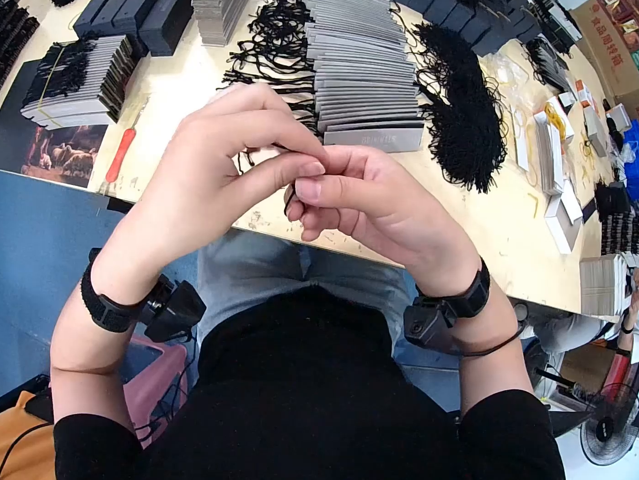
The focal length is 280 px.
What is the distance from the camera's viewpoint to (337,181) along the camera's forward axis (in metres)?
0.16

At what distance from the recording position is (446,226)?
18.1 centimetres

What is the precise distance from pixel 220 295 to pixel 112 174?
0.786 feet

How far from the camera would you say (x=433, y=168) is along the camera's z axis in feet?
1.09

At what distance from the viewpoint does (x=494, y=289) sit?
0.25m

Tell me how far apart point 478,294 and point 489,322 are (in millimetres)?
64

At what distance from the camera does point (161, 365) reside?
0.72 metres

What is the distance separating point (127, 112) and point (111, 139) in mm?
38

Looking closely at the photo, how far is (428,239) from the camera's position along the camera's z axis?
0.18m

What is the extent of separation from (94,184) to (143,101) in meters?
0.11

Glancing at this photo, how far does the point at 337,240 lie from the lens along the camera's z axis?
298 millimetres

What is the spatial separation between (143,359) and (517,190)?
1196 millimetres

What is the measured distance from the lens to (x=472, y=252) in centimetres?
20.8

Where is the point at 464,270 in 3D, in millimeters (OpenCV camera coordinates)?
(118, 24, 205)

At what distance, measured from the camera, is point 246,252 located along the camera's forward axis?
0.42 meters

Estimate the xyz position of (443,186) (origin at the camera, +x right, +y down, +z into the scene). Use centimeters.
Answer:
(16.1, -6.8, 33.4)

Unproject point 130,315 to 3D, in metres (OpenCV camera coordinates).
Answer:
(-0.137, 0.055, 0.167)
